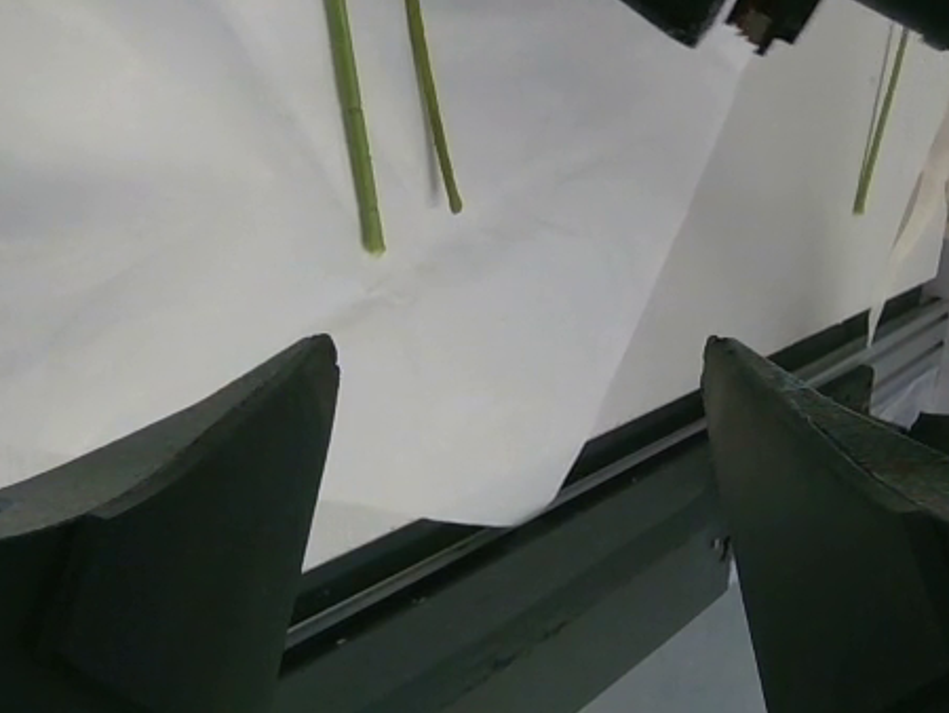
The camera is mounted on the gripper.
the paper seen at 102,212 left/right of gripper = left
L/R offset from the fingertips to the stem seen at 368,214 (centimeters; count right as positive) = -5
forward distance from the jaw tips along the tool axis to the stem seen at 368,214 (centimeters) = 11
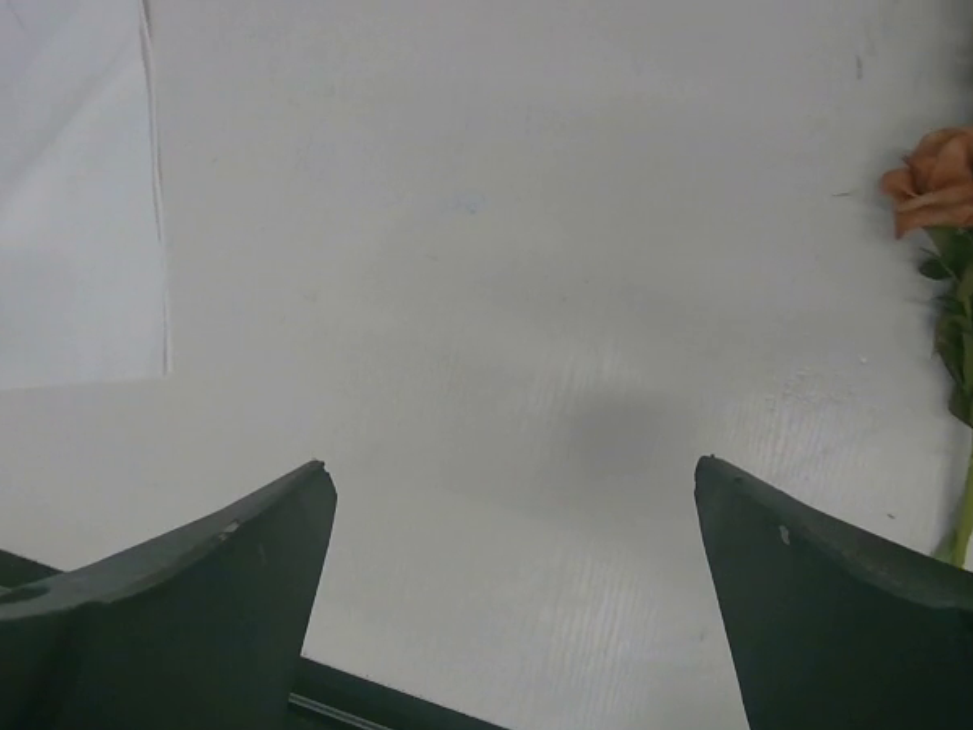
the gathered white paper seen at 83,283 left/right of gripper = left
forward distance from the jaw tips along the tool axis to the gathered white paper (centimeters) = 26
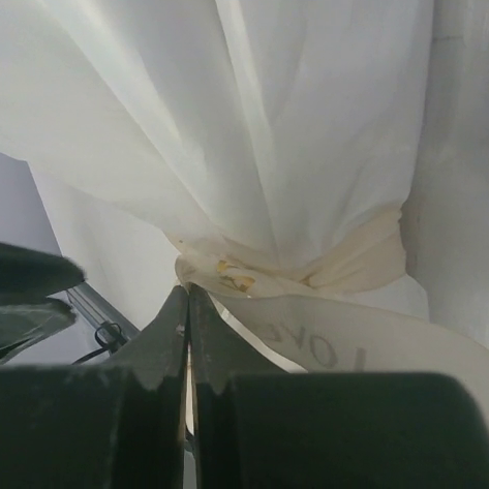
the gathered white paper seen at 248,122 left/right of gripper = right
